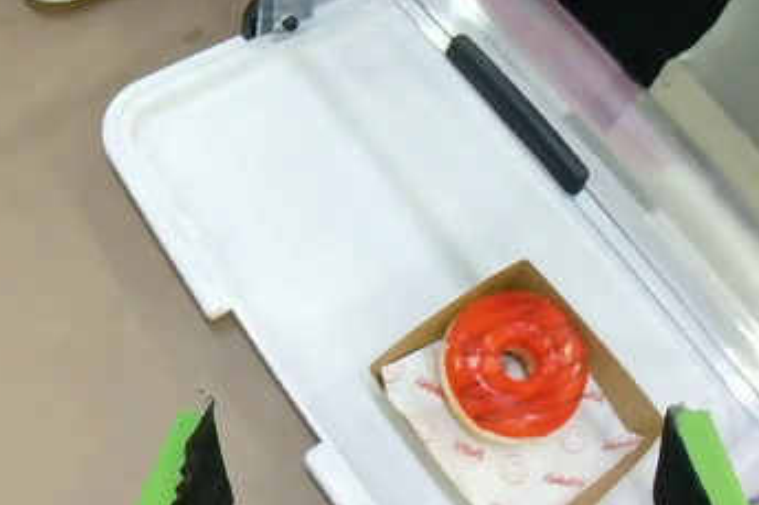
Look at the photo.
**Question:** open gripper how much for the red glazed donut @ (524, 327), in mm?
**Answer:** 89 millimeters

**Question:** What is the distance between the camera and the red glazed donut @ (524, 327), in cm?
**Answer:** 47.8 centimeters

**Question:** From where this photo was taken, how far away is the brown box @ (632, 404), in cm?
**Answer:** 48.4 centimeters

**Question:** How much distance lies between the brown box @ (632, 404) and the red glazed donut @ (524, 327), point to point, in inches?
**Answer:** 3.5 inches

